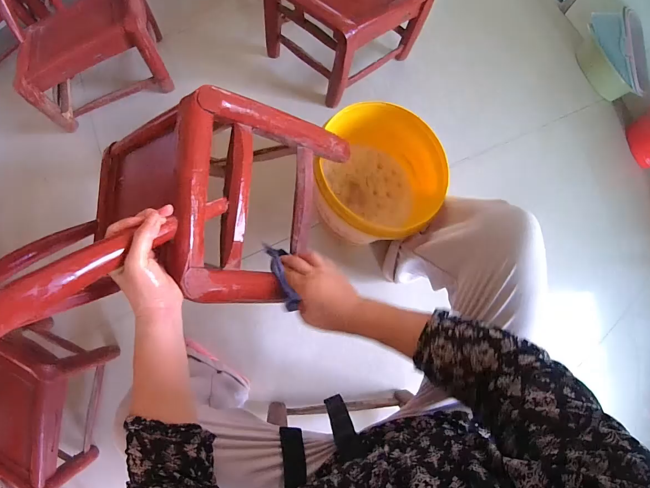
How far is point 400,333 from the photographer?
387 mm

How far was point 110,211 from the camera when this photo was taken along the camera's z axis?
1.804 feet

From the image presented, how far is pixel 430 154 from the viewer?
67.2 cm

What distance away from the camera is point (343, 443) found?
0.39 meters

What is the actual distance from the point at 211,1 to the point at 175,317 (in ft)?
4.66

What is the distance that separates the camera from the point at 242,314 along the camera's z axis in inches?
30.25

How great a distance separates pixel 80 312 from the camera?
719 mm

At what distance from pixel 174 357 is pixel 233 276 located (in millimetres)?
133

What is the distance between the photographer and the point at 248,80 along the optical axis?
1.24 m

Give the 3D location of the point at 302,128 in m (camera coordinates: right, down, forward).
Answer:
(-0.029, -0.174, 0.498)

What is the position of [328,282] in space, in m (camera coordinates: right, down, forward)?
(0.005, 0.050, 0.449)

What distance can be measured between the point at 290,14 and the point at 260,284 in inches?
26.47

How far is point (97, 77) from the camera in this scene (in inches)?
34.42

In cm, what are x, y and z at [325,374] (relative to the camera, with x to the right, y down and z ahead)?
(1.0, 31.4, 79.0)

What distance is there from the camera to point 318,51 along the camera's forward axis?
3.474 ft

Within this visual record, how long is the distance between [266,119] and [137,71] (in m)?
0.75
